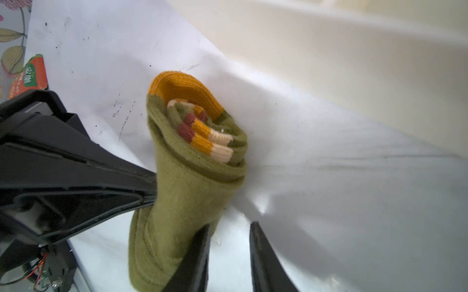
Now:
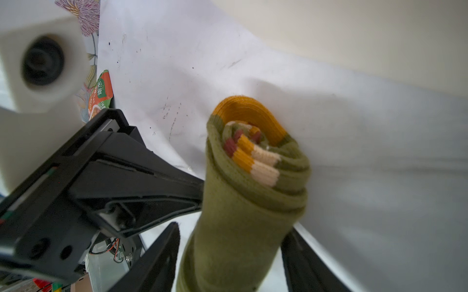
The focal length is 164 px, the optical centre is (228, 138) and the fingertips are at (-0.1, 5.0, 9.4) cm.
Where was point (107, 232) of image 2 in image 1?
[24, 238]
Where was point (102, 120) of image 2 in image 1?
[27, 103]
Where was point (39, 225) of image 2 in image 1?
out of view
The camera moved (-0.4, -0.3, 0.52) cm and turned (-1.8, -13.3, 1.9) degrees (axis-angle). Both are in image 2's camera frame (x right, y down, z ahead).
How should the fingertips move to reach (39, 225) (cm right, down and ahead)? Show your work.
In image 1: out of view, so can't triangulate
Depth ≈ 7.6 cm
Right of the camera ≈ -8.7 cm
Down from the camera ≈ 3.8 cm
Offset = (right, down, depth) − fingertips = (-8.7, 3.8, 7.6) − (-0.1, 5.0, 9.4) = (-8.6, -1.2, -1.8) cm
Would closing now pinch that exact spot? no
